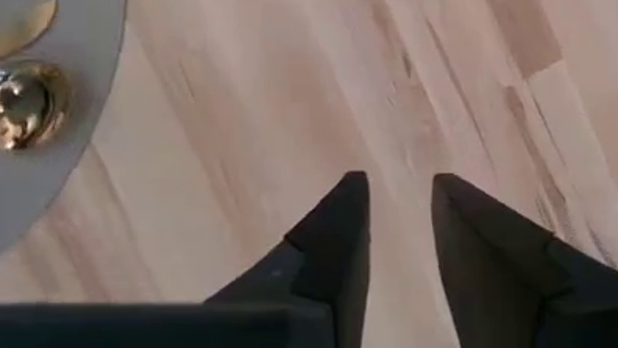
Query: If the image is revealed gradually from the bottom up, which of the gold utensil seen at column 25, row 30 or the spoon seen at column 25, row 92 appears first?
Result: The spoon.
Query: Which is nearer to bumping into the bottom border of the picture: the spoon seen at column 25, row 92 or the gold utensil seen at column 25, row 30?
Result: The spoon.
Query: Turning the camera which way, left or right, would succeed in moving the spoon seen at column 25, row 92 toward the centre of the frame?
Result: Left.
